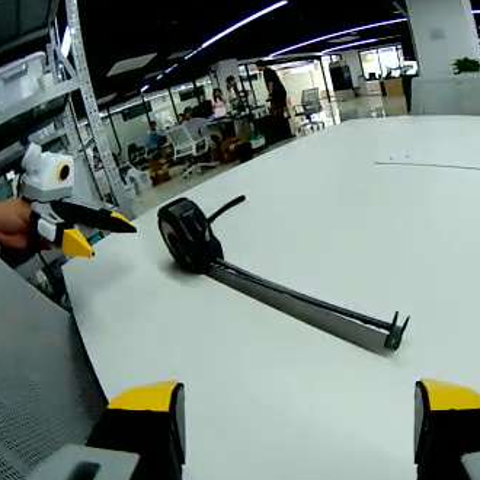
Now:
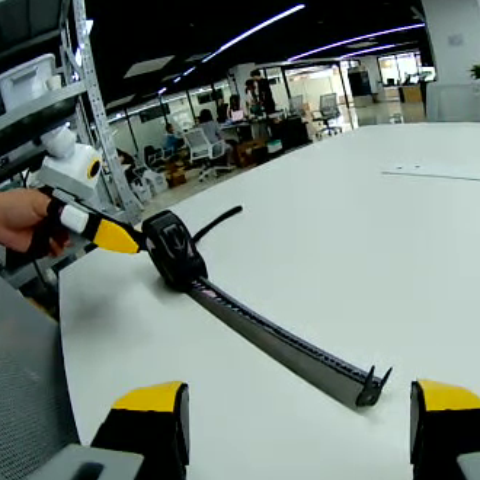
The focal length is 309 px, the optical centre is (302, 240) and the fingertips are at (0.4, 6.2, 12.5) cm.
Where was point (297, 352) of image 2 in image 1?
[325, 315]
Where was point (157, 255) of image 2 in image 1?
[175, 239]
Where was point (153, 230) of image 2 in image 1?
[172, 215]
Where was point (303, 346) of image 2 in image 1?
[332, 310]
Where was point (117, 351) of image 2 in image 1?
[142, 331]
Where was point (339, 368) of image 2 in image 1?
[364, 324]
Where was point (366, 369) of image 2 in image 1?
[388, 319]
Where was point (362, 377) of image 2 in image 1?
[385, 328]
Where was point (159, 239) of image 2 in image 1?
[178, 223]
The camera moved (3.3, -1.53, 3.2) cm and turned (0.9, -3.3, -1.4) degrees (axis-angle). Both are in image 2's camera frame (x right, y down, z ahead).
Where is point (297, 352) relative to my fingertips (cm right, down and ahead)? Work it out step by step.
Match in image 1: (325, 315)
Lens distortion: small
Corrected for the turn = (325, 315) rotated by (-0.9, 3.3, 1.4) degrees = (341, 321)
Parallax in x = 341 − 297 = 44 px
Pixels from centre = 341 − 302 = 39 px
Depth = (focal length × move right − pixels from centre × move ahead) ÷ parallax = (309 × 3.3 − 39 × 3.2) ÷ 44 = (1019.7 − 124.8) ÷ 44 = 894.9 ÷ 44 = 20.3 cm
Right of the camera ≈ -0.3 cm
Down from the camera ≈ 7.7 cm
Offset = (right, down, depth) − fingertips = (-0.3, 7.7, 20.3) − (0.4, 6.2, 12.5) = (-0.7, 1.5, 7.8) cm
Would closing now pinch that exact spot? no
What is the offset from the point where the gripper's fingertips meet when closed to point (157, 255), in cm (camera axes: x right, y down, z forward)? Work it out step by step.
Match in image 1: (175, 239)
Lens distortion: too large to triangulate
Depth ≈ 32.9 cm
Right of the camera ≈ -16.7 cm
Down from the camera ≈ 1.7 cm
Offset = (right, down, depth) − fingertips = (-16.7, 1.7, 32.9) − (0.4, 6.2, 12.5) = (-17.1, -4.5, 20.4) cm
Would closing now pinch that exact spot? no
